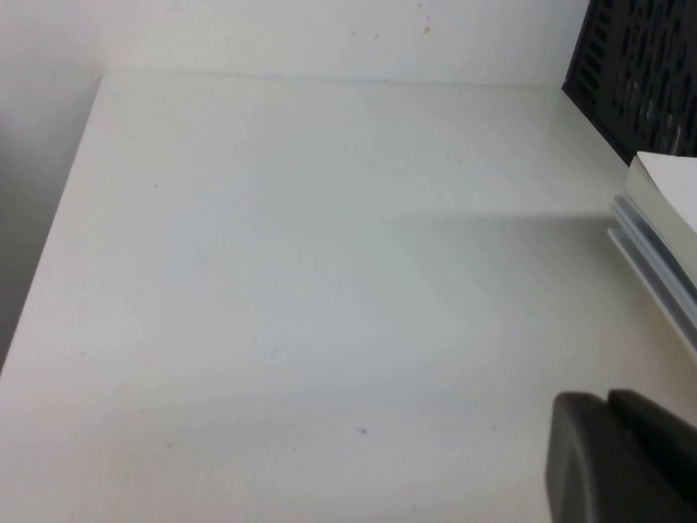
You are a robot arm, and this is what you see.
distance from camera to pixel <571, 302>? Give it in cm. 39.4 cm
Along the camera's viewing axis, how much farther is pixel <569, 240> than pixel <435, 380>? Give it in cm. 11.1 cm
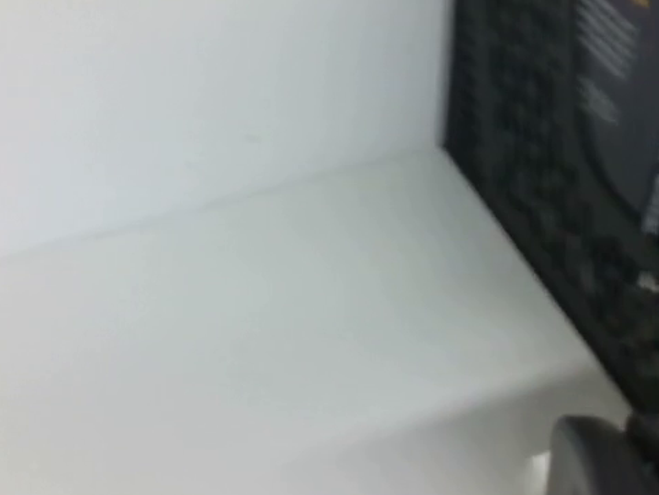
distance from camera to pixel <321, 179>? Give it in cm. 64.3 cm
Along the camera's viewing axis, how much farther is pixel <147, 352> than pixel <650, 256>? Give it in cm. 8.6 cm
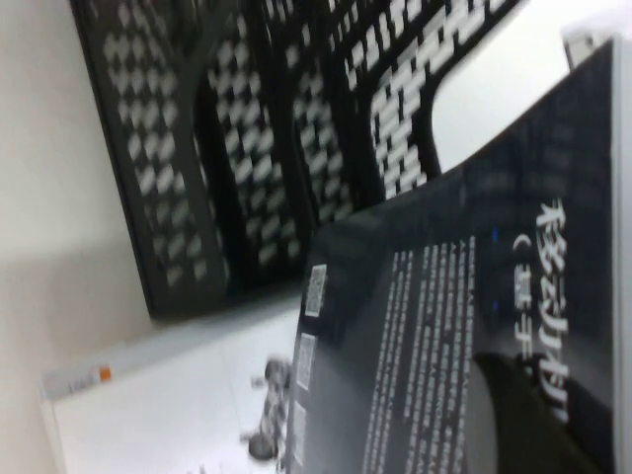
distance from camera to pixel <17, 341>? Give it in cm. 40.1 cm
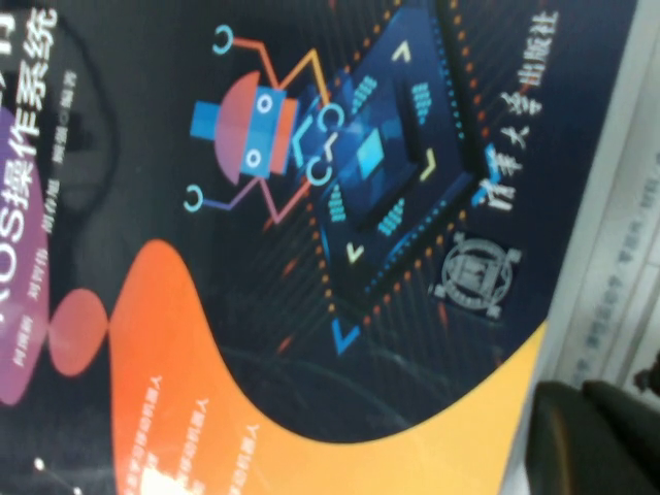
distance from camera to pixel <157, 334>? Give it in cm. 16.5 cm
